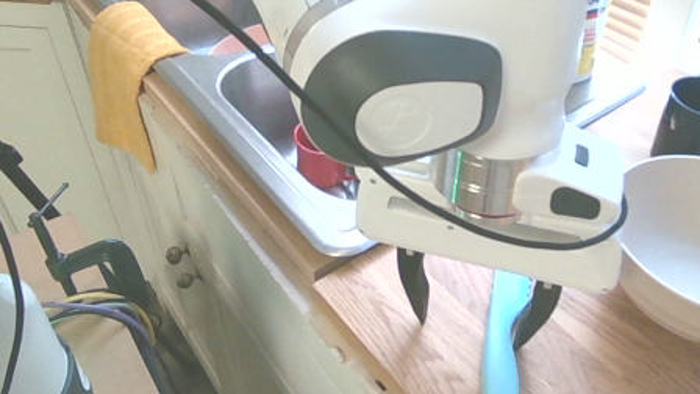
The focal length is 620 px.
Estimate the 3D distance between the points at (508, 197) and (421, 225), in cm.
9.2
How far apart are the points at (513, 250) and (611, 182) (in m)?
0.090
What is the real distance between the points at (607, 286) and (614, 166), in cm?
8.9
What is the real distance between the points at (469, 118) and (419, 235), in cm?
16.4
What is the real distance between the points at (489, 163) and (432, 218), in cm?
9.3
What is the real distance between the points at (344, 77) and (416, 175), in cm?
15.4
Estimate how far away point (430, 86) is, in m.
0.312
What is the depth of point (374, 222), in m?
0.478
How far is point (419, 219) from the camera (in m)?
0.460
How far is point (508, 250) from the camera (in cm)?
44.7
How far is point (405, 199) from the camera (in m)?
0.458
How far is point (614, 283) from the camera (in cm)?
42.8
